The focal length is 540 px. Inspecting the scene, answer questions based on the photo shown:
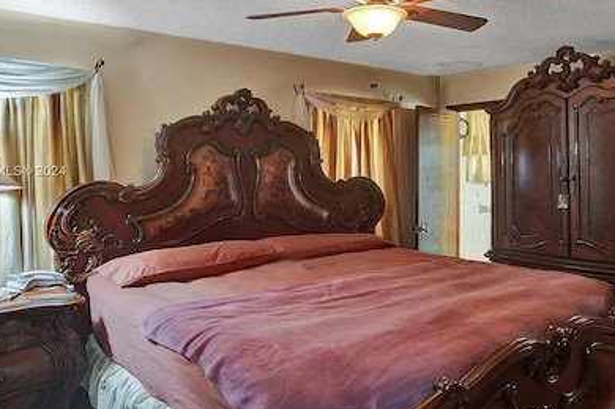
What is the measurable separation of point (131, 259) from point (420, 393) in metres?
2.05

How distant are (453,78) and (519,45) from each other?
140 centimetres

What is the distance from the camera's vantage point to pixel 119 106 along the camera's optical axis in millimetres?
3664

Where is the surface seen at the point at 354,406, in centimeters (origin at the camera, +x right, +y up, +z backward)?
(14, -58, -158)

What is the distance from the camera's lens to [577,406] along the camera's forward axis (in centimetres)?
213

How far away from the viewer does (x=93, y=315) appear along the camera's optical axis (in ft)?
10.5

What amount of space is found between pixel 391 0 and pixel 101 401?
241 cm

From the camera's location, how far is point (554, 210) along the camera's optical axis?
3722 mm

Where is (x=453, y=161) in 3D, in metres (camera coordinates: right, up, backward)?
(1.42, 0.41, -5.06)

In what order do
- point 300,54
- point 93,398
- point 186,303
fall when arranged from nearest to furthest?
1. point 186,303
2. point 93,398
3. point 300,54

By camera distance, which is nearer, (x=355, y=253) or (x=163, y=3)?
(x=163, y=3)

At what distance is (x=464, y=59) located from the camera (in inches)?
174

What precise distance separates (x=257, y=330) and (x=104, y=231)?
1768 millimetres

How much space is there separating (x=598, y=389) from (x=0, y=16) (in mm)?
3694

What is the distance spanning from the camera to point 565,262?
12.0 ft

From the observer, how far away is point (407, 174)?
204 inches

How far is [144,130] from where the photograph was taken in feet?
12.4

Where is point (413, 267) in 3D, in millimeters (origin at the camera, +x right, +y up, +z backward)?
(639, -372, -3161)

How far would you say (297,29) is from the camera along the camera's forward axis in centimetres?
359

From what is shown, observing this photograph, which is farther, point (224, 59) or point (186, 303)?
point (224, 59)

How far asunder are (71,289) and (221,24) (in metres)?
1.82

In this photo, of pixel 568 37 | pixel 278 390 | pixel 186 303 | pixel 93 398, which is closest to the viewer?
pixel 278 390

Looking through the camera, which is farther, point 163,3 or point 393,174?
point 393,174
